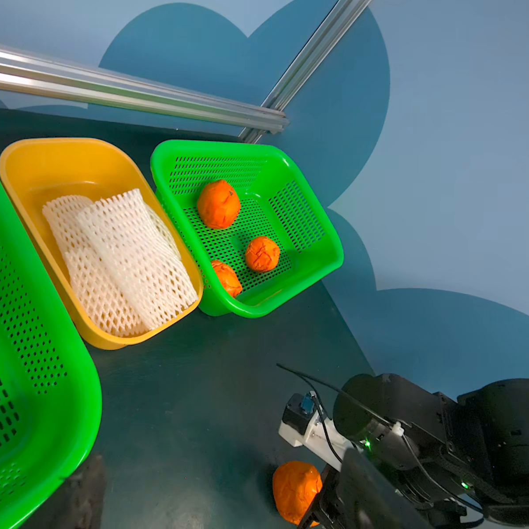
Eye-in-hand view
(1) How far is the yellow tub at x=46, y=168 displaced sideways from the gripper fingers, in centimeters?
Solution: Looks like 21.3 cm left.
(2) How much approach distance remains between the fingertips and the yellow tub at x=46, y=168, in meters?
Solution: 0.309 m more.
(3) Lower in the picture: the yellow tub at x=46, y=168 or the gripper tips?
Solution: In the picture, the gripper tips appear lower than the yellow tub at x=46, y=168.
